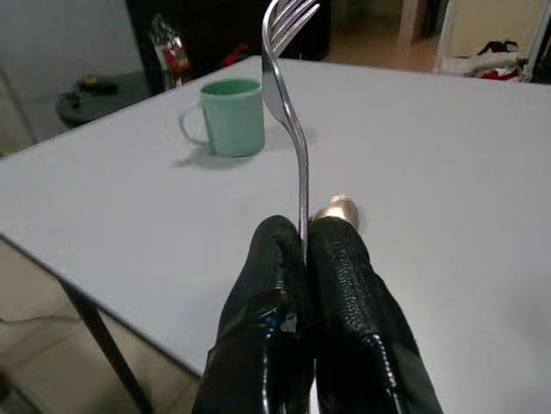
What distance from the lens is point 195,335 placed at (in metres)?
0.23

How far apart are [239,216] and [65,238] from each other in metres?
0.16

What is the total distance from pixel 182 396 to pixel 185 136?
644 millimetres

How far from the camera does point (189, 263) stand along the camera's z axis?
0.28m

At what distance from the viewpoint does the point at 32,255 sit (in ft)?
1.00

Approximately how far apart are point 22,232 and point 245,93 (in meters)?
0.26

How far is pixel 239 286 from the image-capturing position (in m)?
0.07

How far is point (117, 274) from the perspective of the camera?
0.28 m

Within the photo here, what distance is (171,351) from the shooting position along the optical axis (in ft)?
0.72

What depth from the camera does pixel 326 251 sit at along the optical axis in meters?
0.08

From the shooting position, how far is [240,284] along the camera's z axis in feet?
0.23

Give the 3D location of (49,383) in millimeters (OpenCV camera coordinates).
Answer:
(-557, 442, 873)

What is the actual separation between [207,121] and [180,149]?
73mm

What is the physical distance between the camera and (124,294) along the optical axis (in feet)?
0.86

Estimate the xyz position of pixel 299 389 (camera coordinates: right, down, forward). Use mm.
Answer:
(5, 34, 65)

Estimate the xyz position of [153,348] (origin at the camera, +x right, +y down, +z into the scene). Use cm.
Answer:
(-7.8, 9.3, 22.8)

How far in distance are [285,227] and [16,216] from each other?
380 millimetres

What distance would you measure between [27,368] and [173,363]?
0.95 meters
